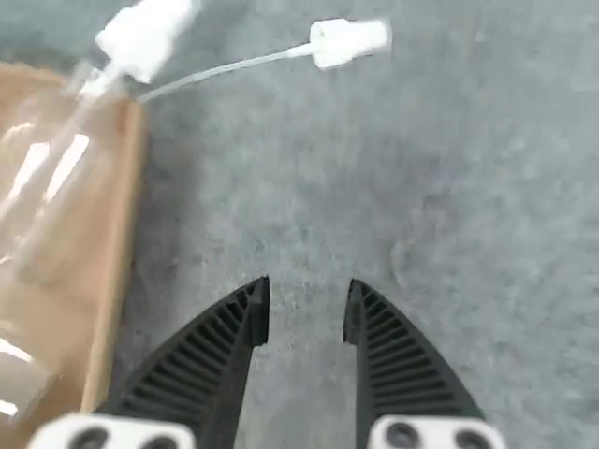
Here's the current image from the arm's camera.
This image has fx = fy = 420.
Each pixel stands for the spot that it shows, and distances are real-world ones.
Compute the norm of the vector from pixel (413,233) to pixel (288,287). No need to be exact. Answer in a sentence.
The distance is about 3 in.
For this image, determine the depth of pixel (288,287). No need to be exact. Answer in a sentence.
Pixel (288,287) sits about 9 in away.
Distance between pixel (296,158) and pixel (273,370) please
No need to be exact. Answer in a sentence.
It's about 5 in.
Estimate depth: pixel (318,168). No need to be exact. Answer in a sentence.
The camera is 9 in from pixel (318,168).
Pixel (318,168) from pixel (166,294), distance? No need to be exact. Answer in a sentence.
The distance is about 4 in.
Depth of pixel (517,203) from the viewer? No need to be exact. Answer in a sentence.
I'd estimate 10 in.
